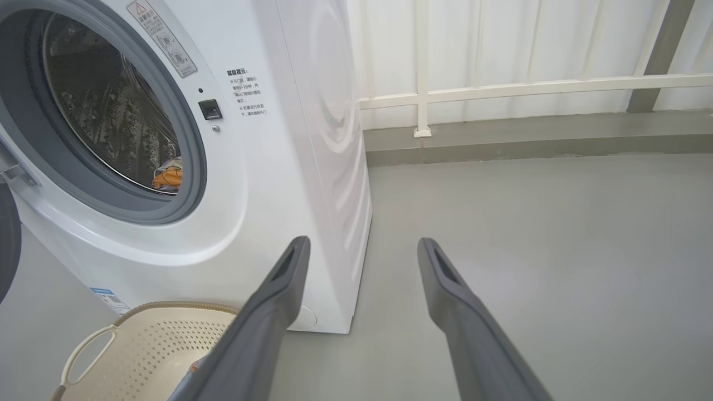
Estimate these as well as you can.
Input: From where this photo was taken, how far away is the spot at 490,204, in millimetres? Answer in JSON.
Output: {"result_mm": 733}
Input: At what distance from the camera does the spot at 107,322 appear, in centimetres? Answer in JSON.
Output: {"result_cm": 59.7}
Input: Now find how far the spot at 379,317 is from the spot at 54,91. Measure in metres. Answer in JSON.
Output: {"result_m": 0.636}
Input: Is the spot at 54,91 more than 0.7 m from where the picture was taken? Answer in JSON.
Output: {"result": false}
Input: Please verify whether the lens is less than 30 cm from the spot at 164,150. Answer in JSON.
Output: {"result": false}
